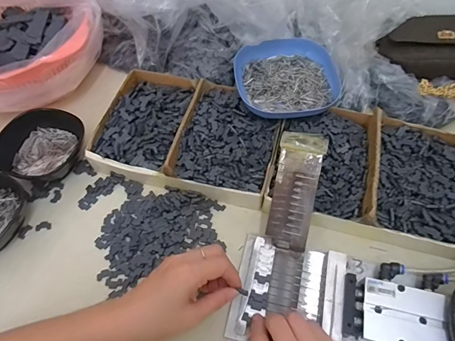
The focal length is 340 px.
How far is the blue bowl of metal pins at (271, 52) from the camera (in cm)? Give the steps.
Opposite edges: (234, 81), (341, 81)
True span ≈ 15.4 cm
Apparent span = 341 - 234 = 107 px
Depth = focal length * true span / apparent span = 340 * 15.4 / 107 = 48.9 cm
